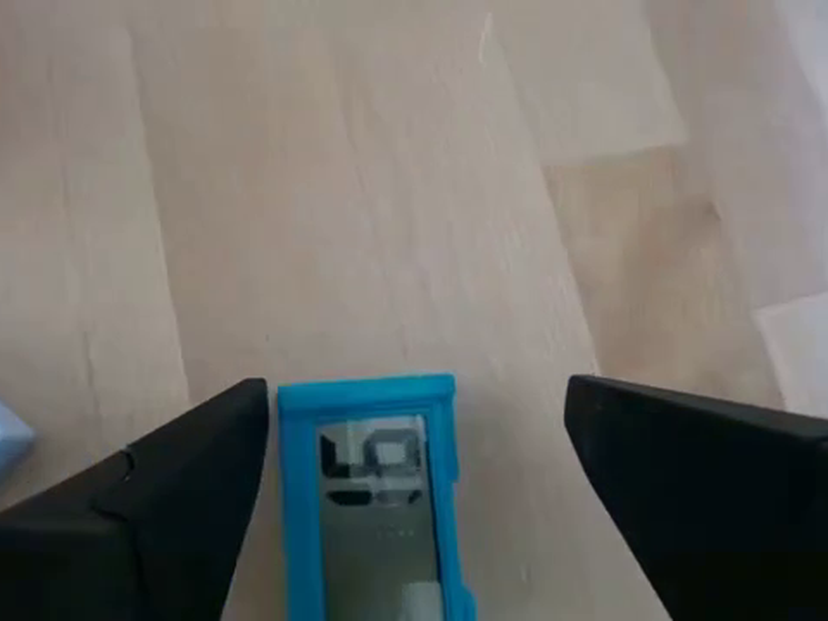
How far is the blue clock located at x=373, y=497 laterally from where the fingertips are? left: 1.0 cm
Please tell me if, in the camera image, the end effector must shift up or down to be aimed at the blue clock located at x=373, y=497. down
